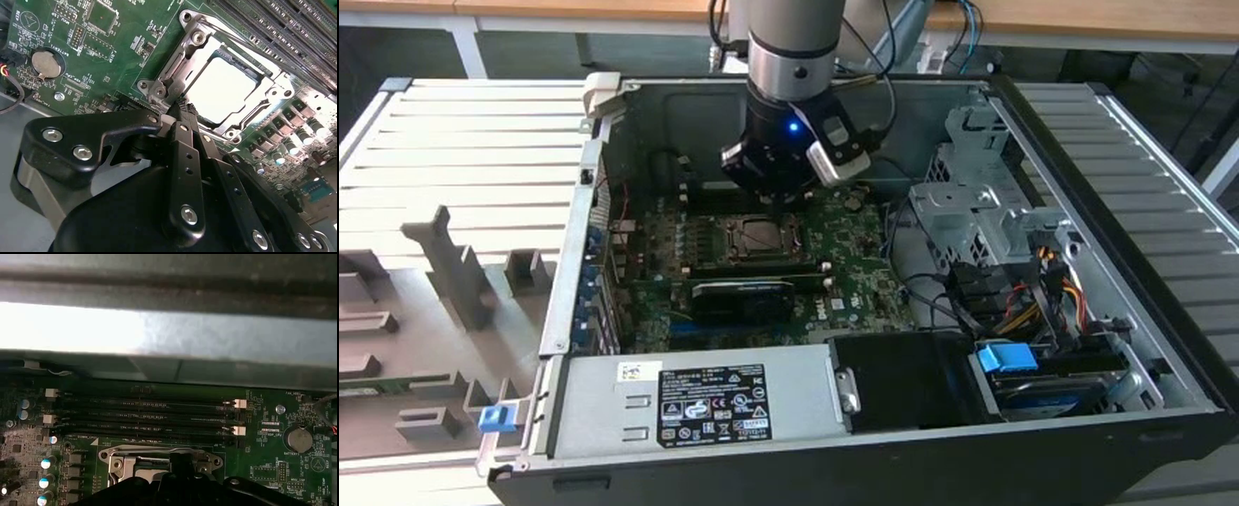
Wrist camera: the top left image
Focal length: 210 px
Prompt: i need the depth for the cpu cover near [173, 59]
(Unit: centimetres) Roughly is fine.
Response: 14 centimetres

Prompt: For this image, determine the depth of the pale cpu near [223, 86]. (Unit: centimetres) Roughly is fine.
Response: 15 centimetres

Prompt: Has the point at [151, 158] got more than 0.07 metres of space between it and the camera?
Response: Yes

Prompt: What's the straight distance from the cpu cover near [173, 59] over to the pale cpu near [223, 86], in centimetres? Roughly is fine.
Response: 4 centimetres

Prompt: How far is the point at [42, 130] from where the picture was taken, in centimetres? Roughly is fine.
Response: 7 centimetres

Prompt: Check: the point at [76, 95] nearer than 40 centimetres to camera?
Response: Yes

